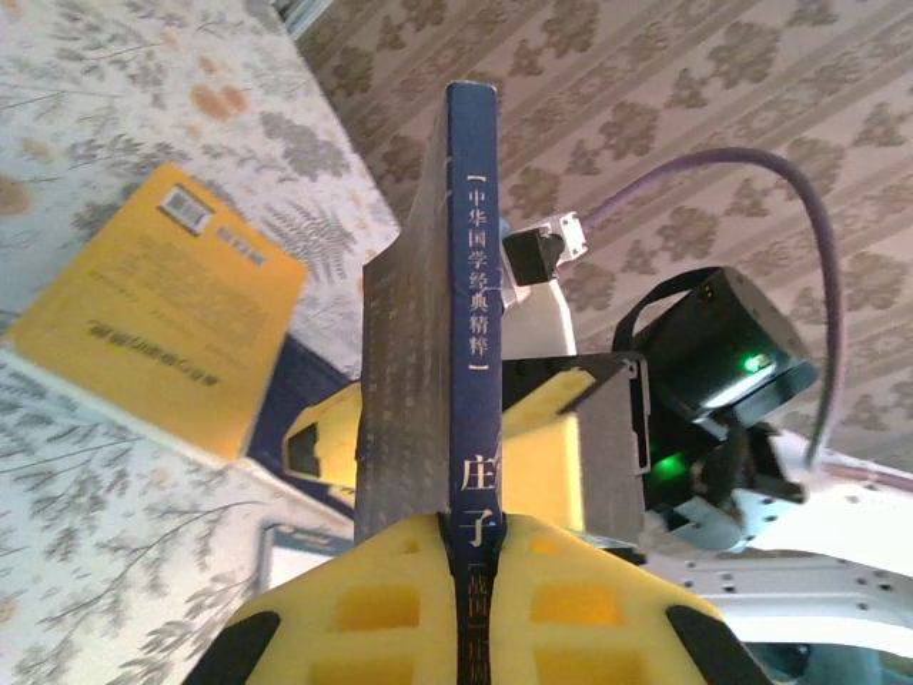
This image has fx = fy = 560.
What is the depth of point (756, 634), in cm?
41.0
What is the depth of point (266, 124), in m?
0.586
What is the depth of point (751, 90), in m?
0.599
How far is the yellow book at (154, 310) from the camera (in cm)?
35.5
